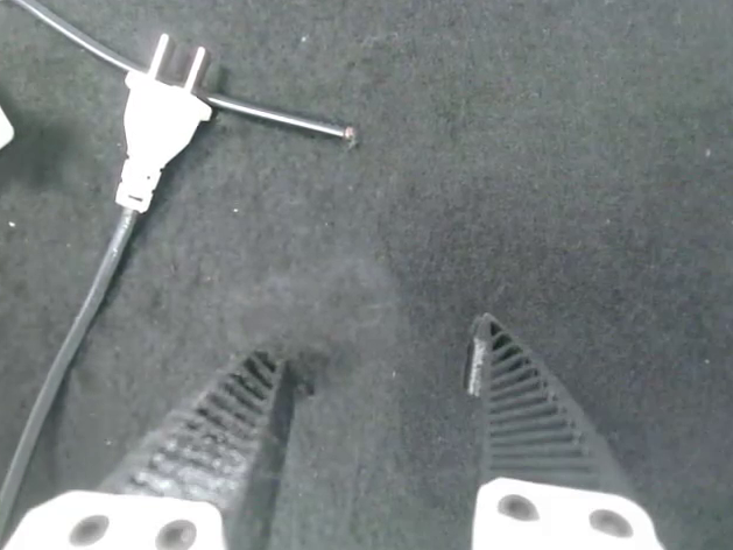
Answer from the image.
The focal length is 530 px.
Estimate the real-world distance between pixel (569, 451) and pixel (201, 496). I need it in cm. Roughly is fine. 6 cm
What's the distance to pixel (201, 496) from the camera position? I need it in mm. 83 mm
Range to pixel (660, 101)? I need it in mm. 153 mm
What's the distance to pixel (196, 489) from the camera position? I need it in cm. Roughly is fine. 8 cm
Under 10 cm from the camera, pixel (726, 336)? no
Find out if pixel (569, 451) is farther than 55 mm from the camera yes
